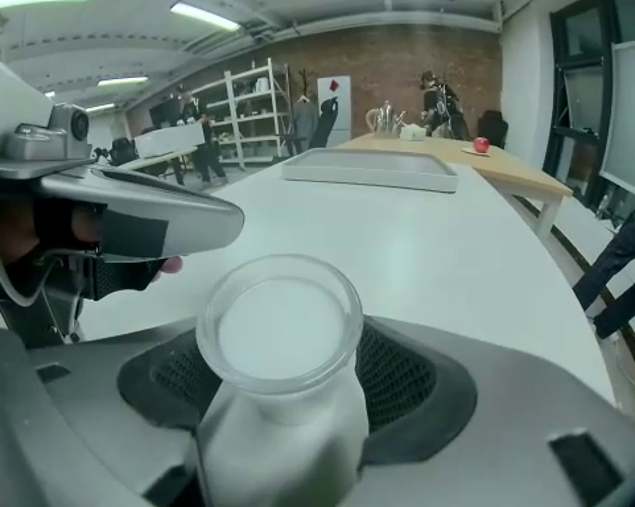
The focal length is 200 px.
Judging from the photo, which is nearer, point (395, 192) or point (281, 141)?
point (395, 192)

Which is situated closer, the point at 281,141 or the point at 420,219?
the point at 420,219

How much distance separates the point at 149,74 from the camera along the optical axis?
274.7 centimetres

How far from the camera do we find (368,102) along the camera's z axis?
112.35 inches

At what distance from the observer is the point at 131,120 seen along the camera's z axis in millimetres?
4089

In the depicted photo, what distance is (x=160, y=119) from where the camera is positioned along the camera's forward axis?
108.61 inches

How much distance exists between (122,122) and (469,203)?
8696mm

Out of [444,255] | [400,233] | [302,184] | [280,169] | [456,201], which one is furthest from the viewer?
[280,169]

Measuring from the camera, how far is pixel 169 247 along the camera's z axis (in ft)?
0.285

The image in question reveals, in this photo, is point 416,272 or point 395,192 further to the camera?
point 395,192

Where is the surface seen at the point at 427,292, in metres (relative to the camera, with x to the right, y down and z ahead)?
(0.103, 0.038, 0.181)

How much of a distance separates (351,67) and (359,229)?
12.718 feet

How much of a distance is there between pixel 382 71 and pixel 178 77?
4.879 meters

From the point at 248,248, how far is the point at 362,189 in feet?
0.835

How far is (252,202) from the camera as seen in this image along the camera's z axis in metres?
0.348

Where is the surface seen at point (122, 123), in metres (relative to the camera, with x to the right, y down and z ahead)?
(-6.501, -4.168, 3.860)

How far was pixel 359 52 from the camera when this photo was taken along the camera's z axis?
2.335m

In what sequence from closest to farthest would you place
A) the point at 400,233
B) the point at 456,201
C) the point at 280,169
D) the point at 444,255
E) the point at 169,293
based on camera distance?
the point at 169,293
the point at 444,255
the point at 400,233
the point at 456,201
the point at 280,169

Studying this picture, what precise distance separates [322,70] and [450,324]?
4.136 m

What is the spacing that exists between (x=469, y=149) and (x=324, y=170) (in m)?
0.956

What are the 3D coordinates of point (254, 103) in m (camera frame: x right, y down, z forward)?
(-1.225, -3.019, 3.197)

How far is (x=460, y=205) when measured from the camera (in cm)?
31.9

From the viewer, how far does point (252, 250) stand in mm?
238
